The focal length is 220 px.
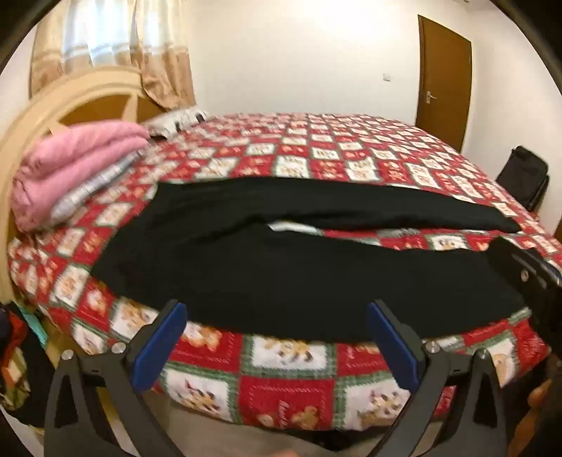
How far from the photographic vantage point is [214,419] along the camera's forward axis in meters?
0.169

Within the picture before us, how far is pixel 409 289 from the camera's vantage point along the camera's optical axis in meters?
0.216

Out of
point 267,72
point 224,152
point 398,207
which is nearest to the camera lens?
point 398,207

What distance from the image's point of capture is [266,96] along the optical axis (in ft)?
6.166

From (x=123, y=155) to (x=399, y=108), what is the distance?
8.616 feet

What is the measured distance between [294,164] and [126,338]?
0.503 meters

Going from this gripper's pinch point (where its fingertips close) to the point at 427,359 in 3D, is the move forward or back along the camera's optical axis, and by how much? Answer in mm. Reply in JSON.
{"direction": "back", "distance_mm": 75}

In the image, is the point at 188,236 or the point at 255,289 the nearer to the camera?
the point at 255,289

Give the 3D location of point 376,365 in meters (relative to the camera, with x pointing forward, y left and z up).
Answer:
(0.172, -0.102, -0.126)

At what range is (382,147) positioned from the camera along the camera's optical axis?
64.1 cm

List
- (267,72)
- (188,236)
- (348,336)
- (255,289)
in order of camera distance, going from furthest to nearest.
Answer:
1. (267,72)
2. (188,236)
3. (255,289)
4. (348,336)

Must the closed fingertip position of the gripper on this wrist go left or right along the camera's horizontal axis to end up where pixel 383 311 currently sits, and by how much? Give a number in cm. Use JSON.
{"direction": "right", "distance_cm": 5.3}

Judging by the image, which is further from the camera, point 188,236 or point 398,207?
point 398,207

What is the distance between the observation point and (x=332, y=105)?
1908 mm

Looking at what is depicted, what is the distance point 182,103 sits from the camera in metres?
1.379

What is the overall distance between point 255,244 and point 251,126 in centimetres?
85.8

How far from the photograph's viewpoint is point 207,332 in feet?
0.690

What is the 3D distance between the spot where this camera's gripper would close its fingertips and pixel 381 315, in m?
0.066

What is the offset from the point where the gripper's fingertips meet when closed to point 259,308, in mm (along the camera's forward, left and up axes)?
(91, 16, -38)

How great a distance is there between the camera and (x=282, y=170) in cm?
49.0

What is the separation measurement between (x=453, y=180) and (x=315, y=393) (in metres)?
0.698

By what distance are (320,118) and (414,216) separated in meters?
1.046

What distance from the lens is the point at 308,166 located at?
513mm

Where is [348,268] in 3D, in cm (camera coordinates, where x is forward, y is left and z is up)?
(24.8, -8.9, -3.5)

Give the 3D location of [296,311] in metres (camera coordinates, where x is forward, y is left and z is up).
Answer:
(0.216, -0.023, -0.075)

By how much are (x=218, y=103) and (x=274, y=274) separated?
2.313 meters

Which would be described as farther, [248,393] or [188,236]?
[188,236]
